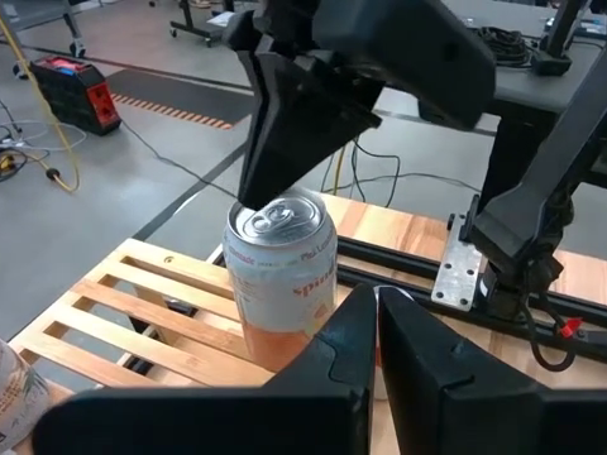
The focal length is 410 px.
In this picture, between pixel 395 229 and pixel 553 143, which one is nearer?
pixel 553 143

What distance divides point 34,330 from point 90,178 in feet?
7.492

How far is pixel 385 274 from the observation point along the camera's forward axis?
562 millimetres

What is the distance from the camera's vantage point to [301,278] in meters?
0.222

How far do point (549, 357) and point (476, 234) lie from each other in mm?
170

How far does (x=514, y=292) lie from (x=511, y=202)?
0.382 feet

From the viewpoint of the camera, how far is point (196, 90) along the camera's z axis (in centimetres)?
319.9

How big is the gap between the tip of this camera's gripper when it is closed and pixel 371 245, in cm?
48.8

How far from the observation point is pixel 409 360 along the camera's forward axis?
7.2 cm

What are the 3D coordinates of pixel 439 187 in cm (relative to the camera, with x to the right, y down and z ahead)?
(73.7, -21.5, 216.3)

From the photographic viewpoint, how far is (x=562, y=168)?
0.359 meters

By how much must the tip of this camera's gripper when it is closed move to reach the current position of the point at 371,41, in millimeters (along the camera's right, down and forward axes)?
(0, -73, 6)

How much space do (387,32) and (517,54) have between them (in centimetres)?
79.1

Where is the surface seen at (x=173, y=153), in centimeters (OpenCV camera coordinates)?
(-77.2, -44.4, 254.0)

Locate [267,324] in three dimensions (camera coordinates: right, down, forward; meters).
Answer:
(-0.021, 0.057, 0.246)

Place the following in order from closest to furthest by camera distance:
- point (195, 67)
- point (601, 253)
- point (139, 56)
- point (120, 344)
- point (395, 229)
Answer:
point (120, 344), point (395, 229), point (601, 253), point (195, 67), point (139, 56)

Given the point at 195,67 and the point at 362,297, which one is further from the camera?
the point at 195,67

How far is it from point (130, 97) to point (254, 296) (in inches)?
130.66

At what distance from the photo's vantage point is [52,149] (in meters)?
2.634

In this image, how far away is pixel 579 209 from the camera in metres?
1.937

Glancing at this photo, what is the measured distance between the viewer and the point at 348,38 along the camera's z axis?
0.117 meters

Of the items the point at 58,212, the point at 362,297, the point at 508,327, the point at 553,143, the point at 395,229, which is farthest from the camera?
the point at 58,212

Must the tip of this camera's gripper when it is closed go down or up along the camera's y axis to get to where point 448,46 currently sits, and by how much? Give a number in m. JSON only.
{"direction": "up", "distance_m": 0.076}

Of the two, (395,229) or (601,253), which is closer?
(395,229)

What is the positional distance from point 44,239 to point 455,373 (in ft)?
7.553

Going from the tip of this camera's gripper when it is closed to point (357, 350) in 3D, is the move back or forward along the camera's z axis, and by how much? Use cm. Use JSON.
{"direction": "back", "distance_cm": 4.0}

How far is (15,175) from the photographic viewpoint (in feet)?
8.006
